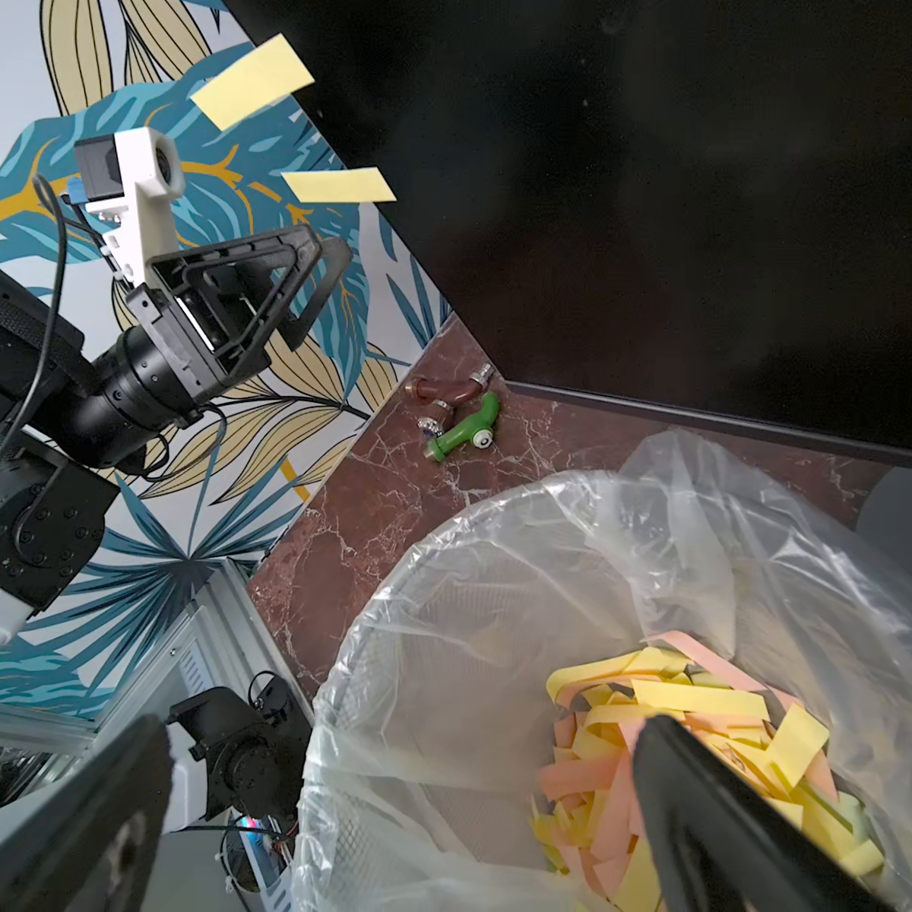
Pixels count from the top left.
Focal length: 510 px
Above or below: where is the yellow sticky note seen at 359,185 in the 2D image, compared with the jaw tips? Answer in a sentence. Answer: The yellow sticky note seen at 359,185 appears above the jaw tips in the 2D image.
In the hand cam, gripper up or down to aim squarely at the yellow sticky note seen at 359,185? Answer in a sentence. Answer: The gripper should go up.
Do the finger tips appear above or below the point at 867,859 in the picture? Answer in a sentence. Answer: In the picture, the finger tips are above the point at 867,859.
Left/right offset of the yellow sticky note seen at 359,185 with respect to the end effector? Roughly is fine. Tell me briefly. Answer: Approximately 2 cm left.
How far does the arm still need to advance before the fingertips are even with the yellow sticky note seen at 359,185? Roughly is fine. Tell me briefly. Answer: Around 22 cm to go.
